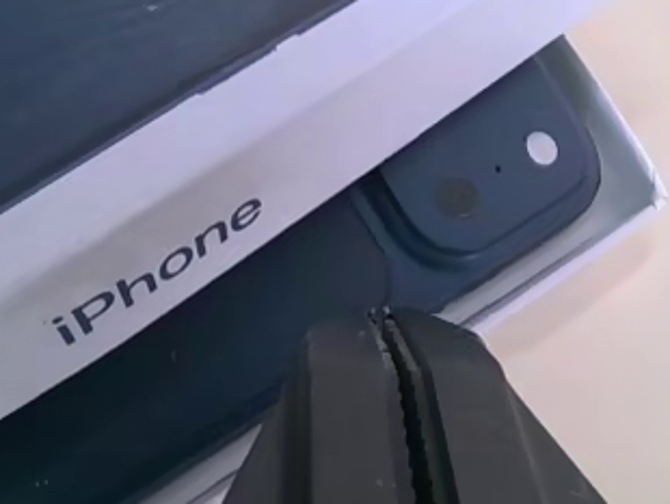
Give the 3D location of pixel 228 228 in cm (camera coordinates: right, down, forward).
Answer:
(-1.3, -0.3, 10.2)

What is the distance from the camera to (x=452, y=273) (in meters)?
0.15

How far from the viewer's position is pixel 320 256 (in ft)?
0.43

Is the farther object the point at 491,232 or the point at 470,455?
the point at 491,232

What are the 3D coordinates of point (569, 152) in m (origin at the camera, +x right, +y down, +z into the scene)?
(0.042, -0.018, 0.156)

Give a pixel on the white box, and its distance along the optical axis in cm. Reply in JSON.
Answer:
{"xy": [575, 247], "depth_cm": 16.1}

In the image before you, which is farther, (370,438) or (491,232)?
(491,232)

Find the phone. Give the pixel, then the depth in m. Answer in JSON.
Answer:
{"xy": [478, 204], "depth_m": 0.147}

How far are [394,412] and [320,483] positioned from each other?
0.01m

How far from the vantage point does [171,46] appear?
3.53 inches

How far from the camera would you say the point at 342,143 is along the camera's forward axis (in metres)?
0.11

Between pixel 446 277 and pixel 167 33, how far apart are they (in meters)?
0.07

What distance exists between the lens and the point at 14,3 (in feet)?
0.30

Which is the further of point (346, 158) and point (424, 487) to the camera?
point (346, 158)

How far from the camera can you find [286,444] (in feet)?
0.23

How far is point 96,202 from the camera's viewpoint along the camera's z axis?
85 millimetres

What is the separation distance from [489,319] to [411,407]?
0.269ft

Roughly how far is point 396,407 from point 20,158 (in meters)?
0.04

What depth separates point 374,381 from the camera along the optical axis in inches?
3.01
